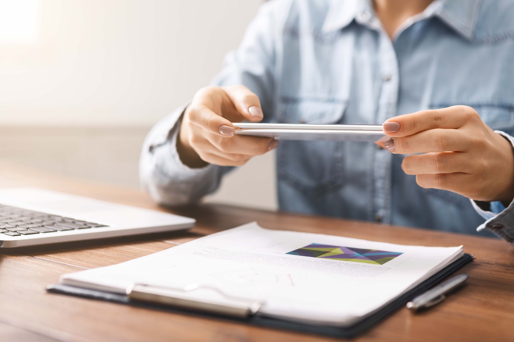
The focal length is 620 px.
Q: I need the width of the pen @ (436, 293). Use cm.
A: 1.1 cm
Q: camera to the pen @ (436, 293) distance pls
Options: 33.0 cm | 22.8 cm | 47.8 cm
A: 47.8 cm
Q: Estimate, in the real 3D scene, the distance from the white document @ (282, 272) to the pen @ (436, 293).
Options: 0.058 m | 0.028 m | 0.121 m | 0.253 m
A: 0.121 m
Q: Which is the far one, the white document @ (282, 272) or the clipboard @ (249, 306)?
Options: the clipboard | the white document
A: the white document
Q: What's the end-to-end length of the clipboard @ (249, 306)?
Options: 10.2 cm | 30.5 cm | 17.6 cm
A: 30.5 cm
